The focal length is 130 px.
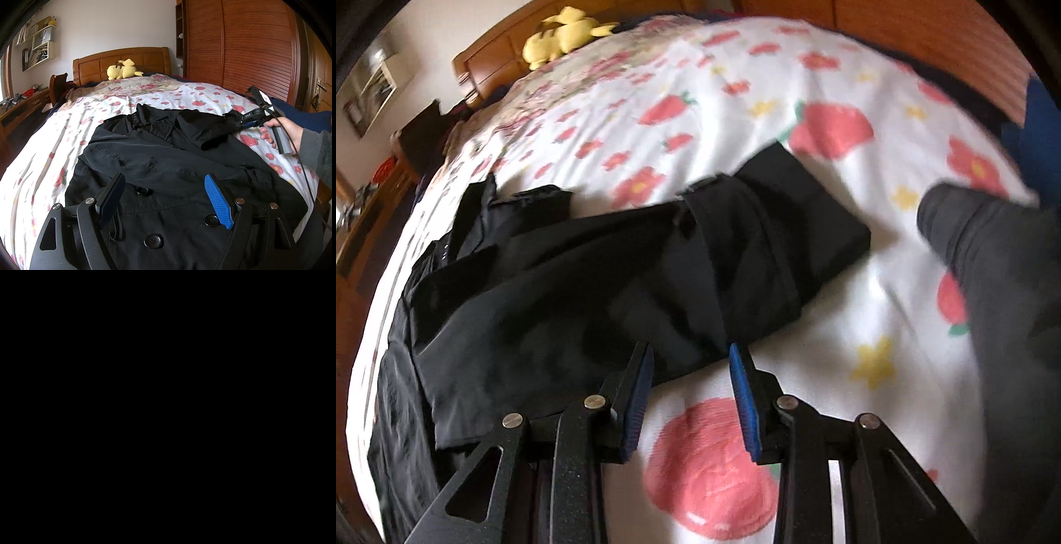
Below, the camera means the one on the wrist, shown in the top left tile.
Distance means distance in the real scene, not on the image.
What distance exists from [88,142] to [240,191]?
37.4 centimetres

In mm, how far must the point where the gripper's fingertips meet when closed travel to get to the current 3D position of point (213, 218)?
92

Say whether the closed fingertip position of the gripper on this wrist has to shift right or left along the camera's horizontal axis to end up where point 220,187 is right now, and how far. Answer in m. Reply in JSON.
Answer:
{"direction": "right", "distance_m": 0.043}

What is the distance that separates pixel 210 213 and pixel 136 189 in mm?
116

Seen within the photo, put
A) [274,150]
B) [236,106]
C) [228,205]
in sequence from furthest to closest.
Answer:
[236,106], [274,150], [228,205]

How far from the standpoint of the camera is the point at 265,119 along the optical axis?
25.5 cm

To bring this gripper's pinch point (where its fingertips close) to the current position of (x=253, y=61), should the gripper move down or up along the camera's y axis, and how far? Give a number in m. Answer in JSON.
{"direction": "up", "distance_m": 0.629}

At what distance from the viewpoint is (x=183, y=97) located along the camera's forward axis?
58.1cm

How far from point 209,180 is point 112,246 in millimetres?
140

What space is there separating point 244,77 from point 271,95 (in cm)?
28.1

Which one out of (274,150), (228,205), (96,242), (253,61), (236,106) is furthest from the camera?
(253,61)

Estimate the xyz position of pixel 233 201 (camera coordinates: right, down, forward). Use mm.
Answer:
(45, 39, 69)

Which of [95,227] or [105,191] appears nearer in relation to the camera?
[95,227]

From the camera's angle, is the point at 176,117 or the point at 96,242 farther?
the point at 176,117

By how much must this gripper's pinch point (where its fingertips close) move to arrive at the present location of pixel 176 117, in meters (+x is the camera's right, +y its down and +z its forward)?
(0.033, -0.096, 0.201)

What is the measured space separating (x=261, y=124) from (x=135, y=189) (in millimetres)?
335

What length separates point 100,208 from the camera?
2.62 inches

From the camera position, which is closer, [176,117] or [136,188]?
[136,188]

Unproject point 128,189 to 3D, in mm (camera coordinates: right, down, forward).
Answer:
(-54, 74, 192)

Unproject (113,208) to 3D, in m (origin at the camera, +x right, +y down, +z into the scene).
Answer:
(-0.036, 0.047, 0.079)

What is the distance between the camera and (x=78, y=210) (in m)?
0.060

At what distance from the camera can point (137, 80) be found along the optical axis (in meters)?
1.204

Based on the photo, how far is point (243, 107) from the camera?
41.1cm

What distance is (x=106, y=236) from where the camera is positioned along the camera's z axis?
0.125 meters

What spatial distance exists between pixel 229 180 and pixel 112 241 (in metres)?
0.191

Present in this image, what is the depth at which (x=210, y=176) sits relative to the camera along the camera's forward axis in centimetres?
10.3

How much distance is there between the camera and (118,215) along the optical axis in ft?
0.496
